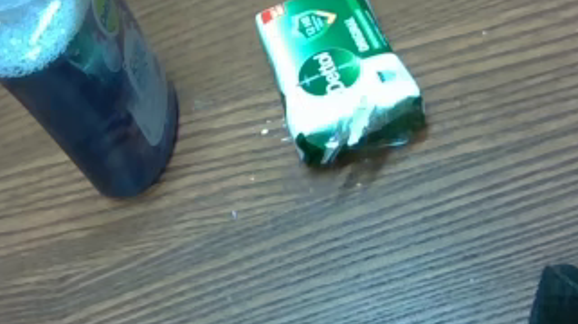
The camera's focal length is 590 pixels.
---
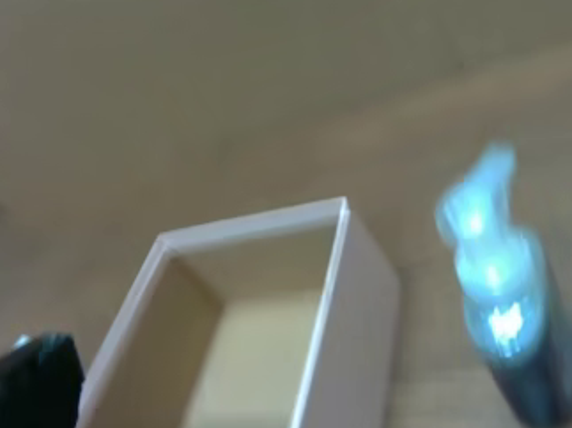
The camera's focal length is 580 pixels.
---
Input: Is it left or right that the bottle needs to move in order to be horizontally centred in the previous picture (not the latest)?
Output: right
